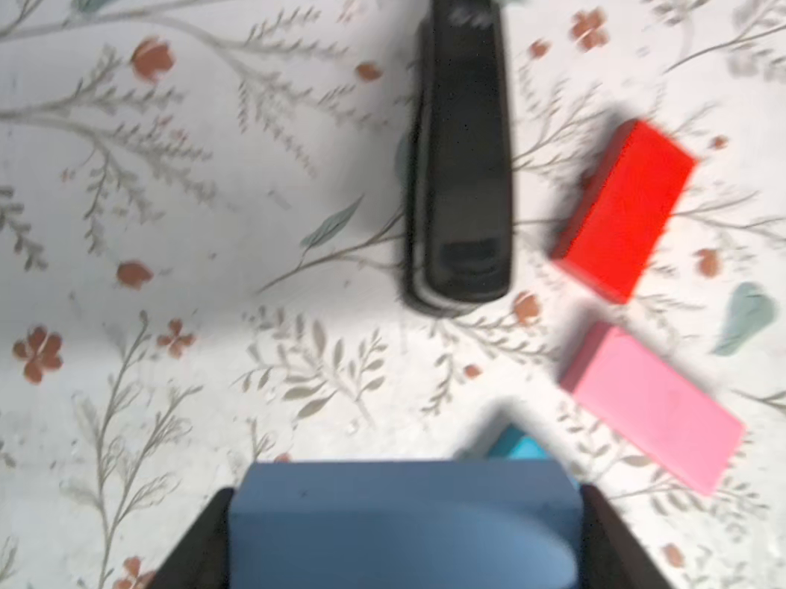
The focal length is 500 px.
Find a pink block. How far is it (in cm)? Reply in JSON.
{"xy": [622, 382], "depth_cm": 17.8}
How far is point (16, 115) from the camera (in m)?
0.180
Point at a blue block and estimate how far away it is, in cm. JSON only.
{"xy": [393, 562], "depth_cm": 8.4}
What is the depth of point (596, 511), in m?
0.086
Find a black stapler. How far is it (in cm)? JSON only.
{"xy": [462, 186], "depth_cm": 14.7}
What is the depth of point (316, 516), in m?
0.083
